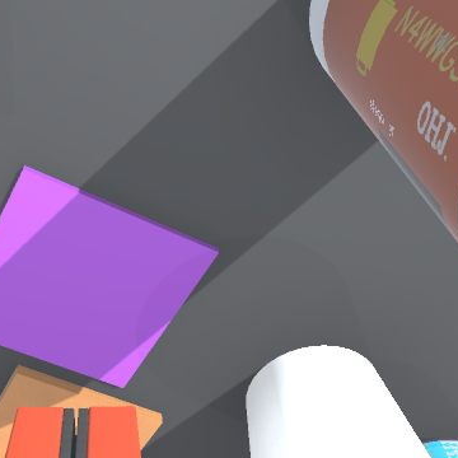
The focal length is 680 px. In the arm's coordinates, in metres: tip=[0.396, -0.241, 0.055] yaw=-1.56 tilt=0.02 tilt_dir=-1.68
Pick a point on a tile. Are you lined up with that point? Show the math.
Tile: pixel (78, 280)
Going straight down, the gripper lands at: (90, 192)
Gap right in the image ≈ -0.005 m
Gap up in the image ≈ -0.033 m
Image right, in the arm's axes = (cos(yaw), sin(yaw)) = (cos(-1.56), sin(-1.56)) = (0.011, -1.000)
Image up, in the arm's axes = (-sin(yaw), cos(yaw)) = (1.000, 0.011)
Move = gap right × image right + gap up × image up = -0.005 × (0.011, -1.000) + (-0.033) × (1.000, 0.011) = (-0.033, 0.005) m
Goal = tip + move = (0.396, -0.241) + (-0.033, 0.005) = (0.363, -0.236) m
Length of the move = √((-0.033)² + 0.005²) = 0.033 m
Lined up (within 0.02 m)? 0.033 ≥ 0.02, so no
